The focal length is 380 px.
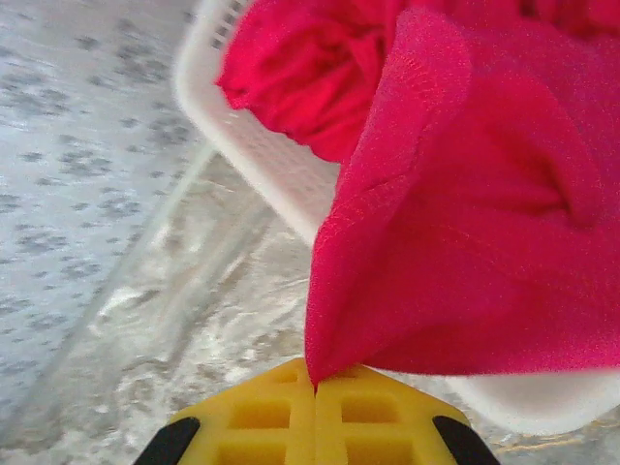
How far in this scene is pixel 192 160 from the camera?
17.16 inches

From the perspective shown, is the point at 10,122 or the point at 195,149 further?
the point at 195,149

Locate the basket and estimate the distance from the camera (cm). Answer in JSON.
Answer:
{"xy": [262, 145], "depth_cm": 28.1}

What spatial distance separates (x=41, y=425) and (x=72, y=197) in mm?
458

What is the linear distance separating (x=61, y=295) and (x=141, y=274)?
0.125 m

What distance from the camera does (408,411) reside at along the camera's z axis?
0.065m

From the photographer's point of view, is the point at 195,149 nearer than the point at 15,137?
No

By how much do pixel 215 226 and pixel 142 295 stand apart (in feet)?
0.502

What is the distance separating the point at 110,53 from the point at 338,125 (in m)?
0.195

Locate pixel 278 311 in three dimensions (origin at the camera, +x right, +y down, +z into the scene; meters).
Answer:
(-0.033, 0.079, 0.380)

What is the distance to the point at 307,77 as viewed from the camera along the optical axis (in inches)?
10.50

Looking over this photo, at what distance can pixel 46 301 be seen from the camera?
492 mm

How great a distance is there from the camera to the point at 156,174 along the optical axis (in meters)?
0.440

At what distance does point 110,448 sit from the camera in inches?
20.45

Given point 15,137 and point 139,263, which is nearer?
point 15,137

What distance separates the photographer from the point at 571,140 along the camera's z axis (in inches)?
6.44

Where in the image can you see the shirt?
(465,242)

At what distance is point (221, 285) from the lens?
16.37 inches

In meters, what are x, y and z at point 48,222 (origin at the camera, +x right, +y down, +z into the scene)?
(-0.276, -0.011, 0.394)
